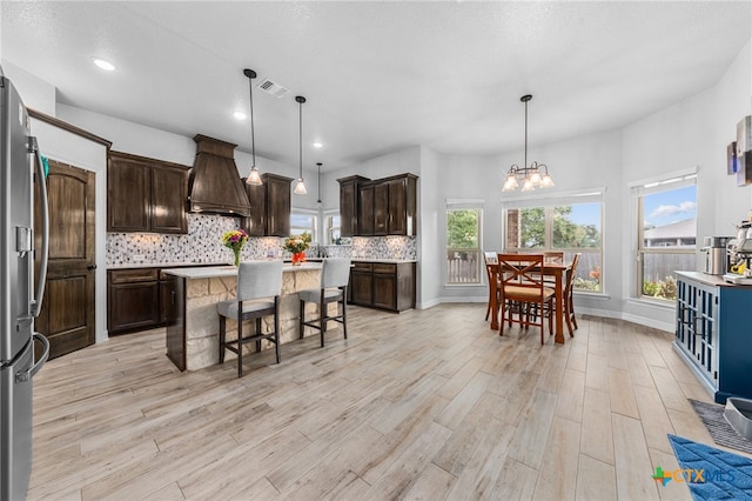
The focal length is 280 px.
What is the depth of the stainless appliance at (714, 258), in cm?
265.6
